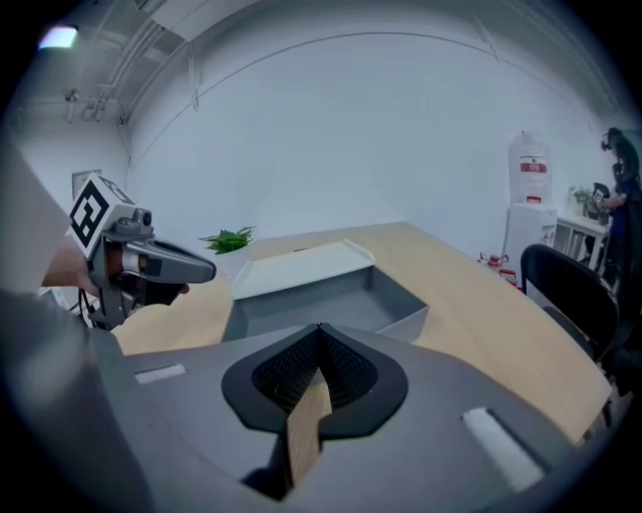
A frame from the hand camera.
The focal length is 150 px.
Prompt: What distance is the point at column 327, row 148 from the camera at?
Response: 0.775 m

Prompt: Camera distance of the point at column 301, row 156?
Response: 0.818 m

Prompt: checking depth order, the point at column 223, row 244 or the point at column 276, row 126 nearer the camera?
Response: the point at column 223, row 244

